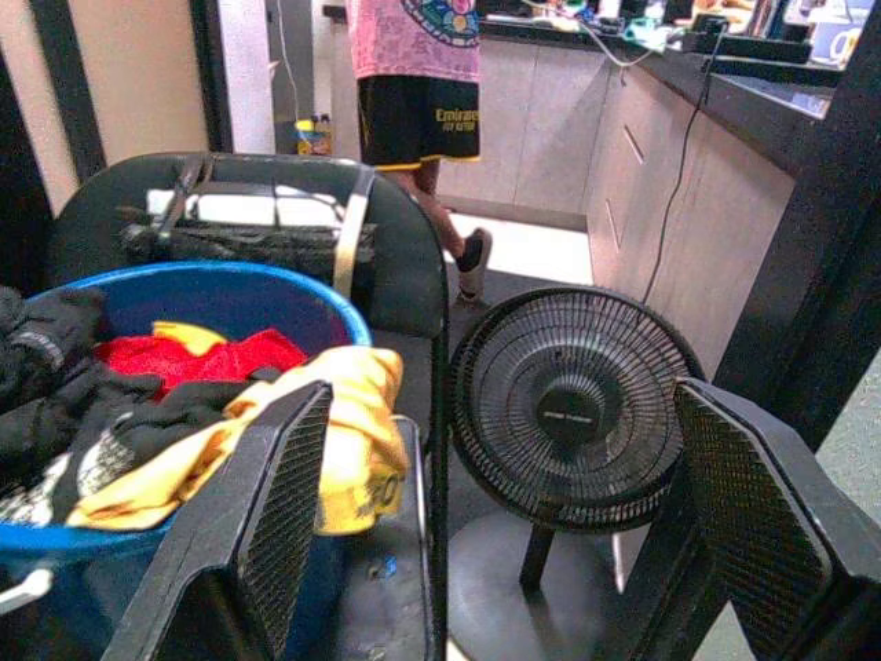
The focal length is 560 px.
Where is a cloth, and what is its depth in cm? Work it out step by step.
Pixel: (402, 37)
Edge pixels: (351, 41), (476, 41)
Apparent size = 476 - 351 = 125 px
Actual size ≈ 29.3 cm
Distance = focal length * actual size / apparent size = 560 * 29.3 / 125 = 131.3 cm
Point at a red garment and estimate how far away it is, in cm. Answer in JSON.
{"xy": [160, 357], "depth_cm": 51.0}
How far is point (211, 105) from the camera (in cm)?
114.4
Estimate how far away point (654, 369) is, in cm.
65.0
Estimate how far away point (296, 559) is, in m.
0.09
